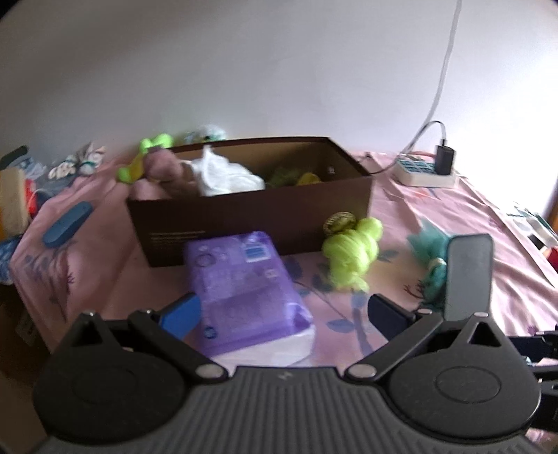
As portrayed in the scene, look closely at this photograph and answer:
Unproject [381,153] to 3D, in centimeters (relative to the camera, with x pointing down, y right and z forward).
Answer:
(-24.1, 29.2, 74.3)

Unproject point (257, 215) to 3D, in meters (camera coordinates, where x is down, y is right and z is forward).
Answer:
(-0.019, -0.035, 0.308)

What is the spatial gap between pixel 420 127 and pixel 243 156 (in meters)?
0.593

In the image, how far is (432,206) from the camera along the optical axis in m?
0.485

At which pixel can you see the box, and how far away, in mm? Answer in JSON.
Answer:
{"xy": [251, 213], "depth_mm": 304}

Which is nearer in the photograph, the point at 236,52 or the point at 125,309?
the point at 125,309

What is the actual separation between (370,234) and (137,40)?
0.798 m

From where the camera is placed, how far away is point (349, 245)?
1.008ft

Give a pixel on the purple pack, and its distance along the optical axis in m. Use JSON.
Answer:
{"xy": [241, 290], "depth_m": 0.235}

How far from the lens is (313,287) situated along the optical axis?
0.319m

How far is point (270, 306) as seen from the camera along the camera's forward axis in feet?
0.708

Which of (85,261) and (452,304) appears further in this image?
(85,261)

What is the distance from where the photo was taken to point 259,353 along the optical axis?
7.77 inches

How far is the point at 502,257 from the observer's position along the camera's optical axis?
0.347 meters

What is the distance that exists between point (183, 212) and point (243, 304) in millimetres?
137

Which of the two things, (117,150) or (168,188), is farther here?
(117,150)

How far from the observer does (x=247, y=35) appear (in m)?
0.542

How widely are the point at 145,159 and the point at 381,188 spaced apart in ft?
1.541

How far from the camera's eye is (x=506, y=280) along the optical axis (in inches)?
11.78
